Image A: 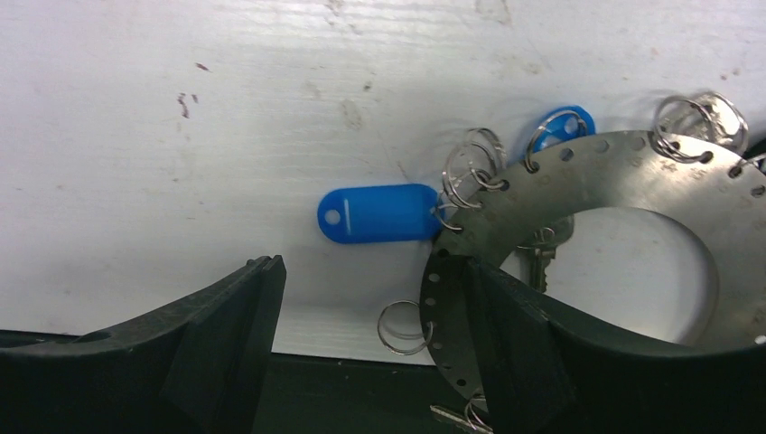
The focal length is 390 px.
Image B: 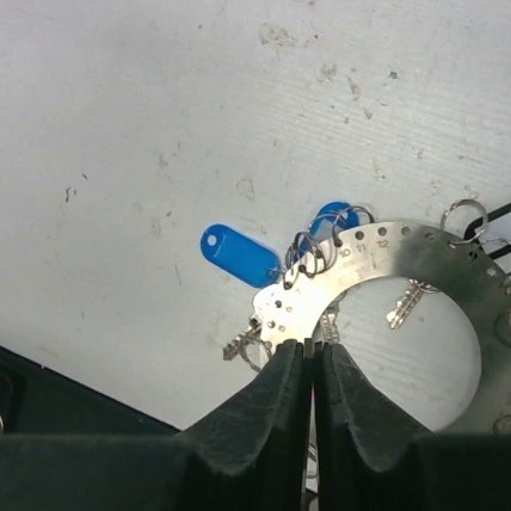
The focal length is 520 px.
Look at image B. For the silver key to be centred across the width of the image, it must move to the left.
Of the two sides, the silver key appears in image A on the right.
